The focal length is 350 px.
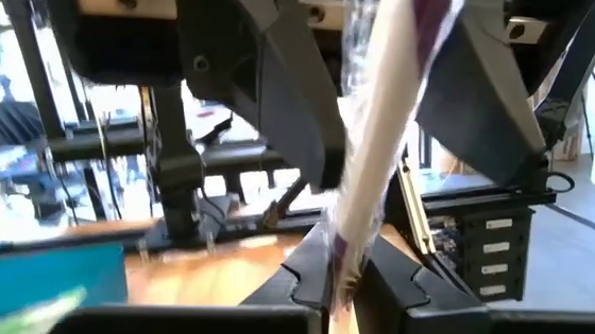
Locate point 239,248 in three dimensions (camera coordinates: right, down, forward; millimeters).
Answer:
(-91, 130, 543)

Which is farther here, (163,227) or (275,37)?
(163,227)

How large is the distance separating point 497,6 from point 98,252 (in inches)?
19.42

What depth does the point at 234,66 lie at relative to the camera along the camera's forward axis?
0.113 metres

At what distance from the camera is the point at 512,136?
71 mm

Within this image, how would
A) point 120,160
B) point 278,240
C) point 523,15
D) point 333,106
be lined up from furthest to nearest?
point 120,160
point 278,240
point 523,15
point 333,106

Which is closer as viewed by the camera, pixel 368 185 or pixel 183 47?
pixel 368 185

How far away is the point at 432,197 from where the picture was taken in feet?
2.003

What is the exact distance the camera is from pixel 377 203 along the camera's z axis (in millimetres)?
73

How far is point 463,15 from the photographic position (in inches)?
3.72

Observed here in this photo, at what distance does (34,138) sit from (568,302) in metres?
3.531

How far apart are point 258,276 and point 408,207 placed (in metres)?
0.241

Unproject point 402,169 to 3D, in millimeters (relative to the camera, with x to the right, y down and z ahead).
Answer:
(164, 4, 536)

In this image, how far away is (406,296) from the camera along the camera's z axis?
0.199ft

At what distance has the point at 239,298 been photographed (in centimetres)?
42.2

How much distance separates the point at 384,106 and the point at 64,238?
727mm

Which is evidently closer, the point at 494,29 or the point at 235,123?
the point at 494,29

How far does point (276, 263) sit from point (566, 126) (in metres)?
0.502

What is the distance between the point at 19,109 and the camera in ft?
8.735

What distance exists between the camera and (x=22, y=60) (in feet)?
3.015

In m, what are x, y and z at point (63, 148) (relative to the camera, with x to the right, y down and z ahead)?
(-0.631, -0.048, 0.937)

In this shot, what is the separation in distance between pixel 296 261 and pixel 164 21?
0.101 meters

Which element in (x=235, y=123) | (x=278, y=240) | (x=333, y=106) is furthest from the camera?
(x=235, y=123)
